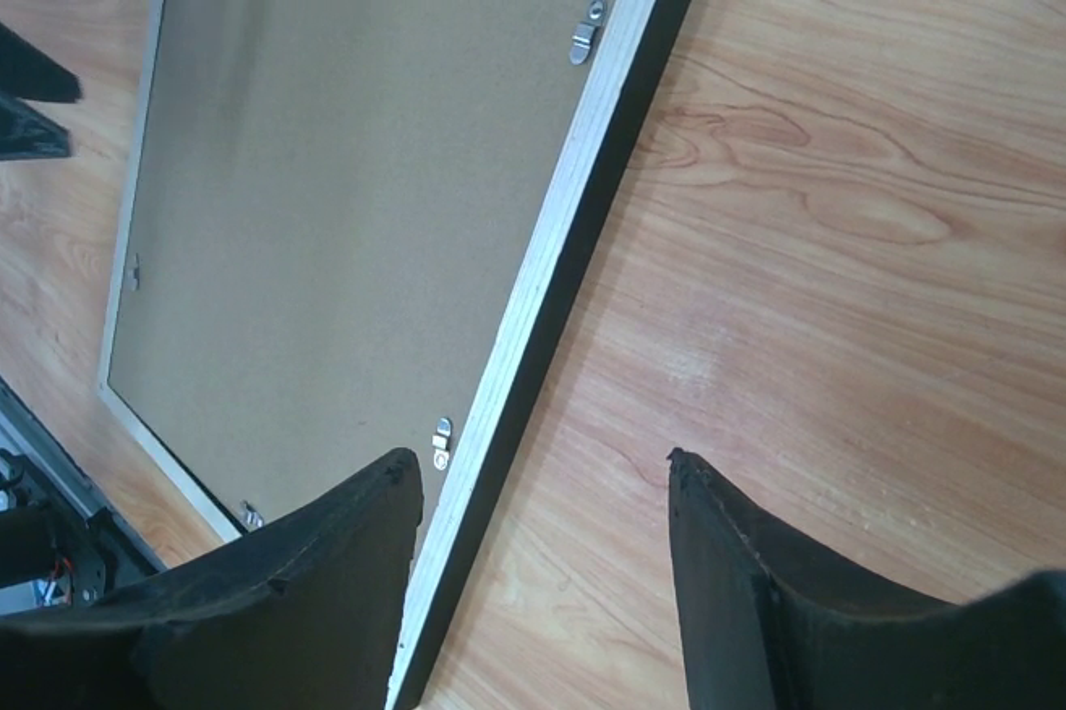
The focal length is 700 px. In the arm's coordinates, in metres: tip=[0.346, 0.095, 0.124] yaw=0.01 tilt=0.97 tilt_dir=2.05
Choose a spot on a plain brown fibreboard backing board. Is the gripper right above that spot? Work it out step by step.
Plain brown fibreboard backing board: at (357, 120)
Spot straight below the gripper: (723, 422)
Offset right in the picture ≈ -0.174 m
Offset up in the picture ≈ 0.133 m
Picture right, in the arm's axes = (cos(yaw), sin(yaw)) = (cos(0.01), sin(0.01)) = (1.000, 0.010)
Picture up, in the arm's axes = (-sin(yaw), cos(yaw)) = (-0.010, 1.000)
Move = offset right × picture right + offset up × picture up = -0.174 × (1.000, 0.010) + 0.133 × (-0.010, 1.000) = (-0.175, 0.131) m
Goal = tip + move = (0.346, 0.095) + (-0.175, 0.131) = (0.171, 0.226) m
Length of the move = √((-0.175)² + 0.131²) = 0.219 m
Lined up (within 0.02 m)? 0.219 ≥ 0.02, so no
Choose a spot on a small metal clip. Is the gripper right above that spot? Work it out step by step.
Small metal clip: at (587, 31)
Spot straight below the gripper: (723, 422)
Offset right in the picture ≈ -0.047 m
Offset up in the picture ≈ 0.140 m
Picture right, in the arm's axes = (cos(yaw), sin(yaw)) = (cos(0.01), sin(0.01)) = (1.000, 0.010)
Picture up, in the arm's axes = (-sin(yaw), cos(yaw)) = (-0.010, 1.000)
Move = offset right × picture right + offset up × picture up = -0.047 × (1.000, 0.010) + 0.140 × (-0.010, 1.000) = (-0.048, 0.140) m
Goal = tip + move = (0.346, 0.095) + (-0.048, 0.140) = (0.298, 0.235) m
Length of the move = √((-0.048)² + 0.140²) = 0.148 m
Lined up (within 0.02 m)? 0.148 ≥ 0.02, so no
